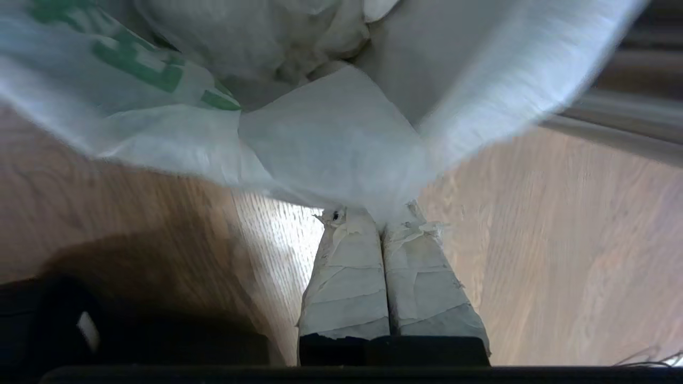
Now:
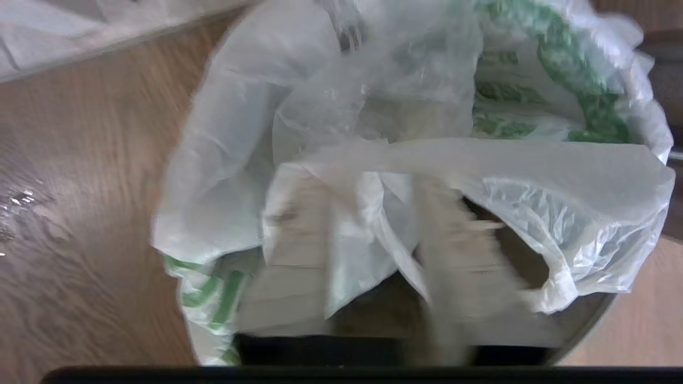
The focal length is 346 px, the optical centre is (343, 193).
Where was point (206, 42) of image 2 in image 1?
out of view
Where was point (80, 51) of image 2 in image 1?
out of view
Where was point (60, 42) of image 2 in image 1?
out of view
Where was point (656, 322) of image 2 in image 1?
[547, 254]
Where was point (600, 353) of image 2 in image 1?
[496, 279]
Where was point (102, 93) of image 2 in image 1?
out of view
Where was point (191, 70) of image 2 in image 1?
out of view
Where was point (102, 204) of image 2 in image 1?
out of view
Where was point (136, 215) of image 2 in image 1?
out of view
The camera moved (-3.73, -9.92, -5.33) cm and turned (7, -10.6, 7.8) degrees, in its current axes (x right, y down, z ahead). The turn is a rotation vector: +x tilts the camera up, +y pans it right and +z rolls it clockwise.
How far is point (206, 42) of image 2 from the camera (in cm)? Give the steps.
Same point in image 1: out of view, so can't triangulate
Depth by eye ~ 38.1 cm
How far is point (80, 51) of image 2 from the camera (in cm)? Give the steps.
Same point in image 1: out of view, so can't triangulate
Depth by eye ~ 36.4 cm
